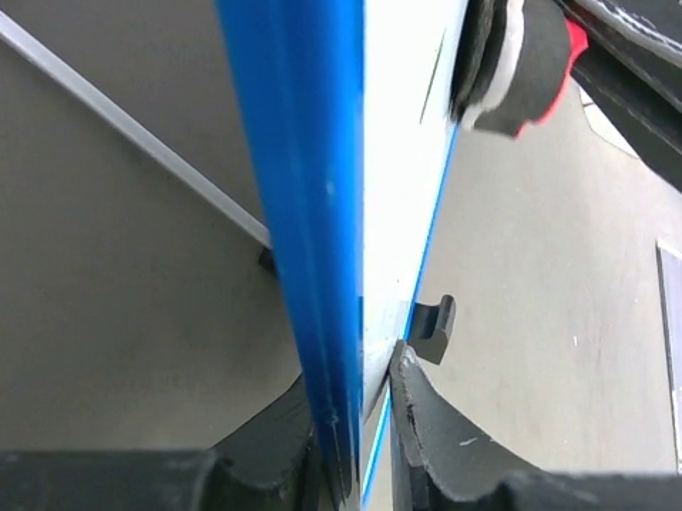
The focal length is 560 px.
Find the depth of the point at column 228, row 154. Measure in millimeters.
173 millimeters.
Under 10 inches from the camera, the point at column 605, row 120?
No.
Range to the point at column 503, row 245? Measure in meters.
0.304 meters.
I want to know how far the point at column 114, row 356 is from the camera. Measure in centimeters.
13.7 centimeters.
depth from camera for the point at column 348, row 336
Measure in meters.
0.071 meters.
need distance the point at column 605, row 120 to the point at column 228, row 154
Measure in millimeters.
394 millimeters.
